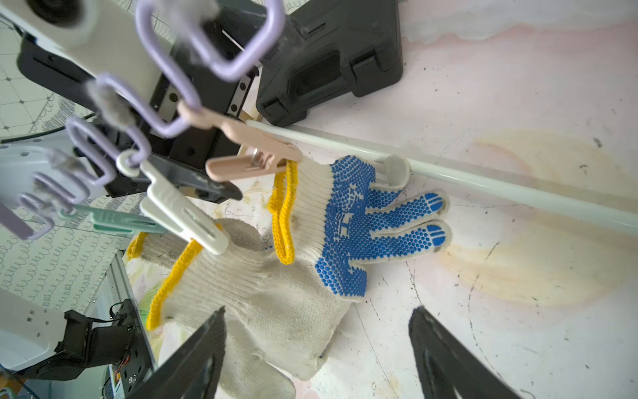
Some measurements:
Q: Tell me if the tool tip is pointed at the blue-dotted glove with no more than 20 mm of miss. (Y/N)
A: N
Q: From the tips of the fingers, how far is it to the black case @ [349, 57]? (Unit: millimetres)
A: 288 mm
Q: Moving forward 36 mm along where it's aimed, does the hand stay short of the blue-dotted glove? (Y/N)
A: Y
